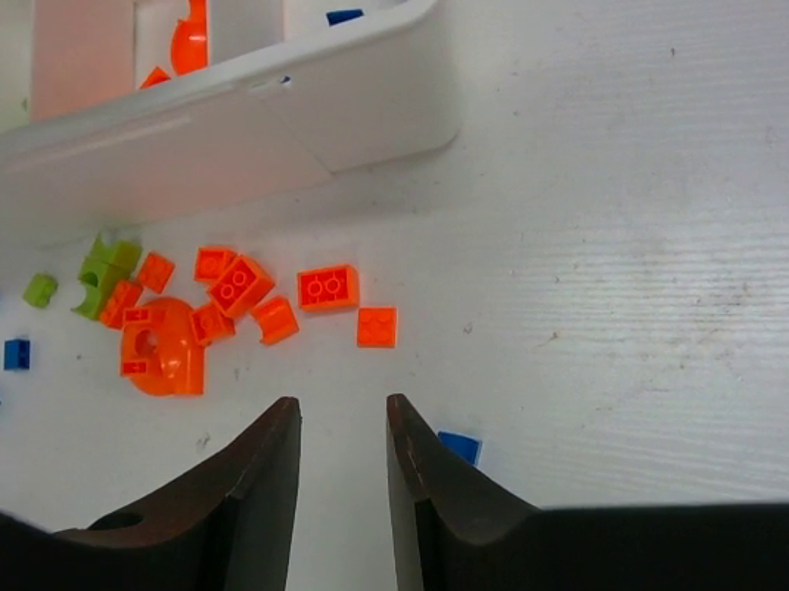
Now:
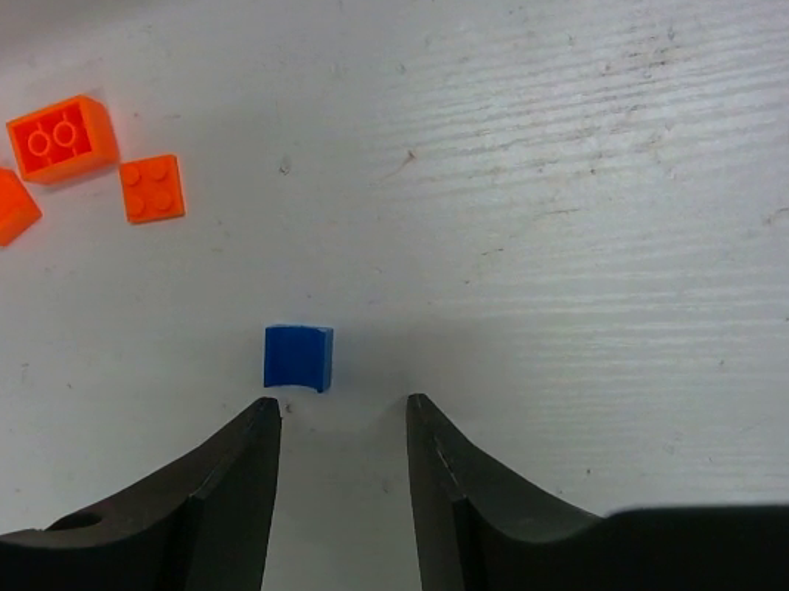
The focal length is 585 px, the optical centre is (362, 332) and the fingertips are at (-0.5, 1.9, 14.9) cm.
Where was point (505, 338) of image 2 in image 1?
[606, 470]
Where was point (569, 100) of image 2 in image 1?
[669, 318]
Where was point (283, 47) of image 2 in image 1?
[480, 254]
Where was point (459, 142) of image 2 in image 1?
[590, 332]
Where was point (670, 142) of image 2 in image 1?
[740, 356]
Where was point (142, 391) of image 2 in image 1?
[339, 459]
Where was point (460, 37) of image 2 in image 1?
[599, 266]
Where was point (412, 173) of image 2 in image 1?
[554, 347]
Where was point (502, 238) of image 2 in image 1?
[612, 400]
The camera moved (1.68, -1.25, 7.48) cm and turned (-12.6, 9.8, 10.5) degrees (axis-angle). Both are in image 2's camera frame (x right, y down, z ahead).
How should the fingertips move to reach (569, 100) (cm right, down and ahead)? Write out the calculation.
Same point in image 1: (669, 318)
Lens distortion: small
Corrected for the turn = (669, 318) rotated by (12.6, -9.8, -10.5) degrees = (541, 147)
Parallax in y = 147 - 100 = 47 px
Pixels from centre = 147 - 332 = -185 px
Depth = (focal length * move down - pixels from centre * move ahead) / parallax = (585 * (-1.25) - (-185) * 7.48) / 47 = (-731.25 - (-1383.8)) / 47 = 652.55 / 47 = 13.9 cm
Right of the camera = (x - centre x) * depth / focal length = (569 - 362) * 13.9 / 585 = 4.9 cm
Down from the camera = (y - centre y) * depth / focal length = (100 - 332) * 13.9 / 585 = -5.5 cm
Offset = (right, down, depth) - fingertips = (4.9, -5.5, 13.9) - (-0.5, 1.9, 14.9) = (5.4, -7.4, -1.0) cm
Between the fingers? no
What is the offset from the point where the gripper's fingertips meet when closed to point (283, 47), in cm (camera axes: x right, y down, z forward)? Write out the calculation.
Same point in image 1: (480, 254)
Lens distortion: small
Corrected for the turn = (480, 254) rotated by (12.6, -9.8, -10.5) degrees = (354, 108)
Parallax in x = 354 - 283 = 71 px
Pixels from centre = 354 - 362 = -8 px
Depth = (focal length * move right - pixels from centre * move ahead) / parallax = (585 * 1.68 - (-8) * 7.48) / 71 = (982.8 - (-59.84)) / 71 = 1042.64 / 71 = 14.7 cm
Right of the camera = (x - centre x) * depth / focal length = (283 - 362) * 14.7 / 585 = -2.0 cm
Down from the camera = (y - centre y) * depth / focal length = (47 - 332) * 14.7 / 585 = -7.2 cm
Offset = (right, down, depth) - fingertips = (-2.0, -7.2, 14.7) - (-0.5, 1.9, 14.9) = (-1.5, -9.1, -0.2) cm
Between the fingers? no
